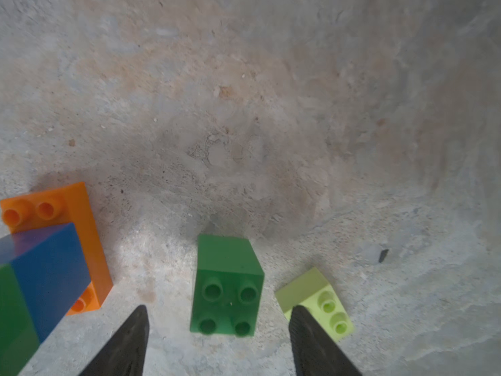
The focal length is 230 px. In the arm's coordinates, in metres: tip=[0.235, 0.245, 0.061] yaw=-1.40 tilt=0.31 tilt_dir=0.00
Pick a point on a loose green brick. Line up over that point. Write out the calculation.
Loose green brick: pixel (225, 287)
Going straight down, the gripper lands at: (220, 299)
Gap right in the image ≈ 0.002 m
Gap up in the image ≈ 0.006 m
Image right, in the arm's axes = (cos(yaw), sin(yaw)) = (cos(-1.40), sin(-1.40)) = (0.170, -0.985)
Image up, in the arm's axes = (-sin(yaw), cos(yaw)) = (0.985, 0.170)
Move = gap right × image right + gap up × image up = 0.002 × (0.170, -0.985) + 0.006 × (0.985, 0.170) = (0.006, -0.001) m
Goal = tip + move = (0.235, 0.245) + (0.006, -0.001) = (0.241, 0.244) m
Distance to move = √(0.006² + (-0.001)²) = 0.006 m
Lined up before the move (within 0.02 m)? 0.006 < 0.02, so yes
